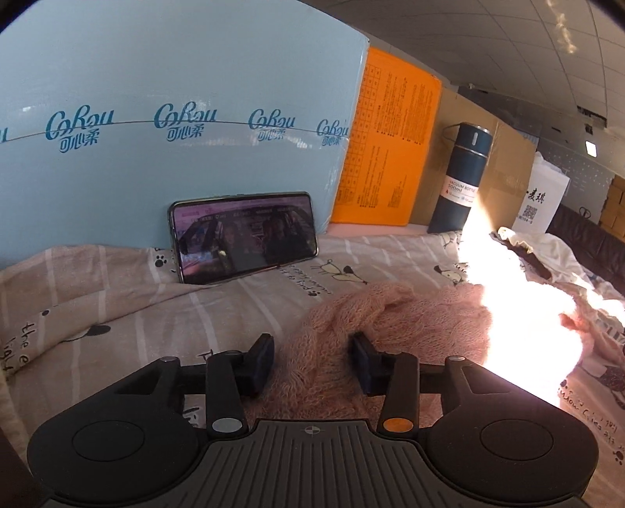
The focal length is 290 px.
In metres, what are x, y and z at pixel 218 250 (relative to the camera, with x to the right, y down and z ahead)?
(-0.083, -0.016, 0.246)

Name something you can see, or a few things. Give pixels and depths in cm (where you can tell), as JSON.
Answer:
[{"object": "phone", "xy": [242, 242], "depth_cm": 26.3}, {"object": "pink knit sweater", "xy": [395, 328]}]

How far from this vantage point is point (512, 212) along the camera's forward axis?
2.089 feet

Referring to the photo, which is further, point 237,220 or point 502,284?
point 502,284

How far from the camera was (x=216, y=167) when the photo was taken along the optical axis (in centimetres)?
23.3

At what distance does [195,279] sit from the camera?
232mm

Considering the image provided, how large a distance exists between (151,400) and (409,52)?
5654mm

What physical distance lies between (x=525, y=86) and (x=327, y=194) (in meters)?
5.31

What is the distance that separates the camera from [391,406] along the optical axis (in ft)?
0.23

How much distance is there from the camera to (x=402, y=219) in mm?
503

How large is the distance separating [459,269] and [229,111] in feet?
1.03

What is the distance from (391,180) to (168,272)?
36.9 centimetres

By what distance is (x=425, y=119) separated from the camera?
16.44 inches

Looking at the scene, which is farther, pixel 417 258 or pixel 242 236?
pixel 417 258

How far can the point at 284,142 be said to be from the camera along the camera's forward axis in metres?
0.27

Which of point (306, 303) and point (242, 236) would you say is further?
point (242, 236)

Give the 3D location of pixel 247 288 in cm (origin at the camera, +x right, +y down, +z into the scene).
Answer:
(-5.6, 1.6, 24.1)

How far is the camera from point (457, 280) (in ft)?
1.00
